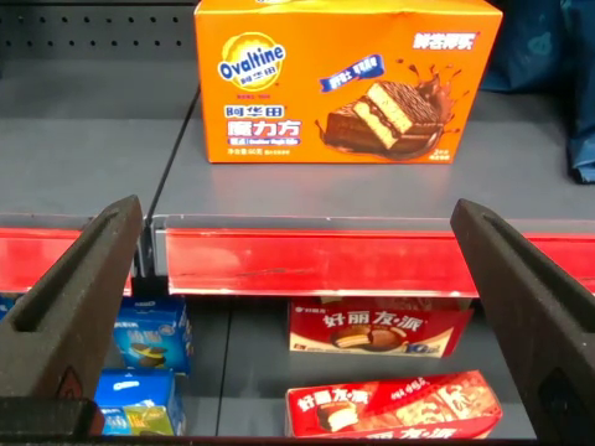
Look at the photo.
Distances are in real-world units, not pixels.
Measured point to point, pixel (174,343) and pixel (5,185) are 0.326 metres apart.
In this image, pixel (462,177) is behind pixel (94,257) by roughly 0.188 metres.
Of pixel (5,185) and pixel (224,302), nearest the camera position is pixel (5,185).
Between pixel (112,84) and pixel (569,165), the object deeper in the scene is pixel (112,84).
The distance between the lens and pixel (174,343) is 0.530 metres.
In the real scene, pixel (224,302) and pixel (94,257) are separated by 0.572 metres, point to point.
